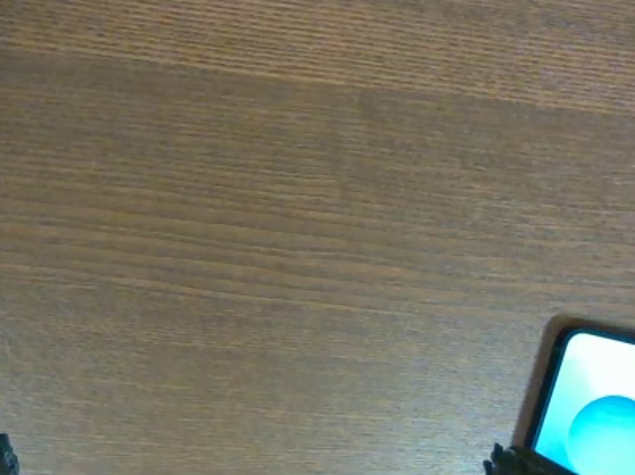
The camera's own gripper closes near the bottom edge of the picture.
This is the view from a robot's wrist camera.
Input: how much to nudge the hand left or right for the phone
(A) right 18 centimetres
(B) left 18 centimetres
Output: A
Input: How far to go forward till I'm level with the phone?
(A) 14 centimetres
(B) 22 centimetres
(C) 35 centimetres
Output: A
